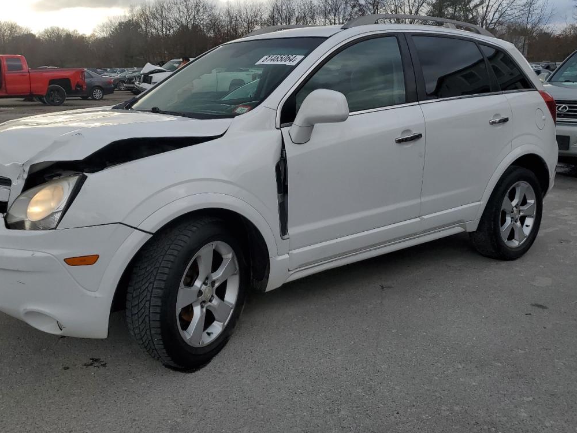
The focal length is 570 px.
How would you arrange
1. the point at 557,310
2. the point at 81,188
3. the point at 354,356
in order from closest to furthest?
the point at 81,188 → the point at 354,356 → the point at 557,310

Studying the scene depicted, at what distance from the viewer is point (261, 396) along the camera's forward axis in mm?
2670

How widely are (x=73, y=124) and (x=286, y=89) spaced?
3.79 feet

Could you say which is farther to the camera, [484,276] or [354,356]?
[484,276]

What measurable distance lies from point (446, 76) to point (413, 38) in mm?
358

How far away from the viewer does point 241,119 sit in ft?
9.91

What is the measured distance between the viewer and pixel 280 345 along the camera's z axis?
315 cm

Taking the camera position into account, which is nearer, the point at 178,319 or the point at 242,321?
the point at 178,319

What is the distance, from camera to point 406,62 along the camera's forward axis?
3.78 m

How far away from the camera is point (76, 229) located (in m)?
2.43

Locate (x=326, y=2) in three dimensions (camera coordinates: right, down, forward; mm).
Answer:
(3072, -17308, 46345)

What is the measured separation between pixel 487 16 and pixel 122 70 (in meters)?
29.4

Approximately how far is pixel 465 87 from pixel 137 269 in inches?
106

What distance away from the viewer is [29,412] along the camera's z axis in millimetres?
2495

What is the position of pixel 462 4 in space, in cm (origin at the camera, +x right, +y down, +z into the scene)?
(1310, -1590, 4343)

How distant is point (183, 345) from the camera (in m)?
2.74

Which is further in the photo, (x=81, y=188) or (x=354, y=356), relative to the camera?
(x=354, y=356)

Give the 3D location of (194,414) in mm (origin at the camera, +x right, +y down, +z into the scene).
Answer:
(-413, 872, 2517)

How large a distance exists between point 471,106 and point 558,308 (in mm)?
1458

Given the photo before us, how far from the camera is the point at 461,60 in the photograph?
13.7ft

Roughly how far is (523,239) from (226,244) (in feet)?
9.02

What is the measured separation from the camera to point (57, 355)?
9.78ft

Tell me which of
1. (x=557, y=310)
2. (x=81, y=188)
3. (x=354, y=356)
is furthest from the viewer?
(x=557, y=310)
